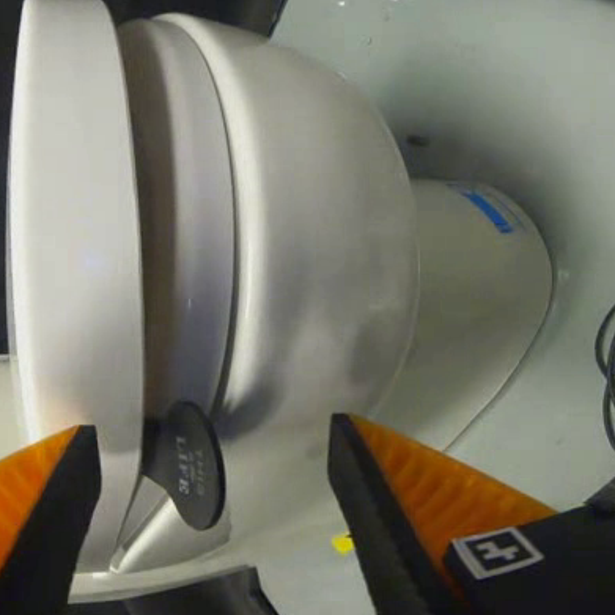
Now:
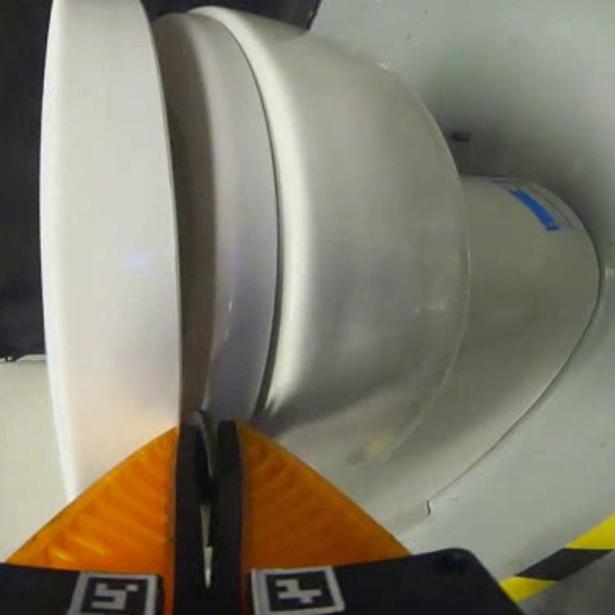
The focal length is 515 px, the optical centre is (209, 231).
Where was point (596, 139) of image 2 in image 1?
[551, 145]
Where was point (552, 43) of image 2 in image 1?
[510, 52]
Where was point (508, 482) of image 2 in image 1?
hidden
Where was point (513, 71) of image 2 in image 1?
[471, 79]
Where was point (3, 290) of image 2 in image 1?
out of view
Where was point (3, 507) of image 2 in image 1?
out of view
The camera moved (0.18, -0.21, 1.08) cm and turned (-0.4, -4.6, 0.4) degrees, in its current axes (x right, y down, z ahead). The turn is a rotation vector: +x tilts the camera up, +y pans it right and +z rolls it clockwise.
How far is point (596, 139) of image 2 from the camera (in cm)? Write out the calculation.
Match in image 1: (551, 145)
Lens distortion: too large to triangulate
Depth by eye ≈ 34.4 cm
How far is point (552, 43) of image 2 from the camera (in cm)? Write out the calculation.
Match in image 1: (510, 52)
Lens distortion: too large to triangulate
Depth by eye ≈ 37.7 cm
